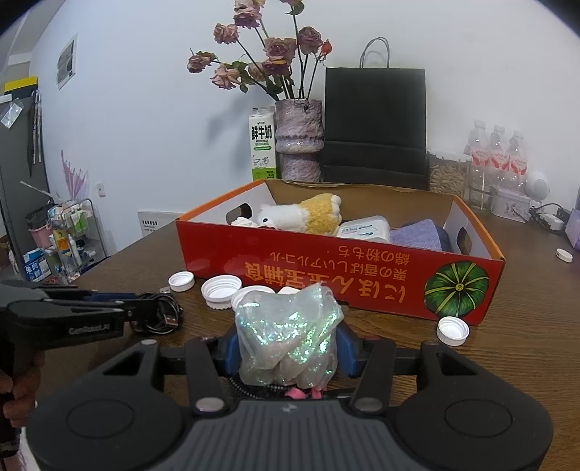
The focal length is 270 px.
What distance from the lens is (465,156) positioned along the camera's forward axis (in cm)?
51.1

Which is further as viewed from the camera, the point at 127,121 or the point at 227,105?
the point at 127,121

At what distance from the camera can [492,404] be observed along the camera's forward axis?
4.5 centimetres

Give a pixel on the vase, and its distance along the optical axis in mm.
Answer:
(299, 138), 640 mm

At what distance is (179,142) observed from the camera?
93.9 centimetres

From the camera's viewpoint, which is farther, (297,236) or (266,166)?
(266,166)

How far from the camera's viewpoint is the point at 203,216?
12.34 inches

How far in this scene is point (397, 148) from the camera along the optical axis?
22.08 inches

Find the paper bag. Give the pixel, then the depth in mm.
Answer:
(375, 123), 557 mm

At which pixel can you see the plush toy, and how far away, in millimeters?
[305,217], 352 millimeters

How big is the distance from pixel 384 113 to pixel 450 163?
19.3 centimetres

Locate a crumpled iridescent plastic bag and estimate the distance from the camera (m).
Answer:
(286,333), 0.118 m

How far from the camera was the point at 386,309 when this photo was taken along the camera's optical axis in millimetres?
233

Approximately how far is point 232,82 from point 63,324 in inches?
25.94

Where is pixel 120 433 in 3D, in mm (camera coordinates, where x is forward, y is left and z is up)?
(39, 35, -35)

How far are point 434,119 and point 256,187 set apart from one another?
0.533 m

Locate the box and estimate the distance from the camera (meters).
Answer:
(326, 275), 0.238 meters

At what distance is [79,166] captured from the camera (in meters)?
1.306

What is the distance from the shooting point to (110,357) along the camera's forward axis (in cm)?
19.5

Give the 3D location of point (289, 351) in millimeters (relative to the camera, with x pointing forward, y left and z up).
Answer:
(116, 0, -40)

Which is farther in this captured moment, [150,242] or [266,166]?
[266,166]

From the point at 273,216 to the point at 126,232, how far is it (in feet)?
4.409
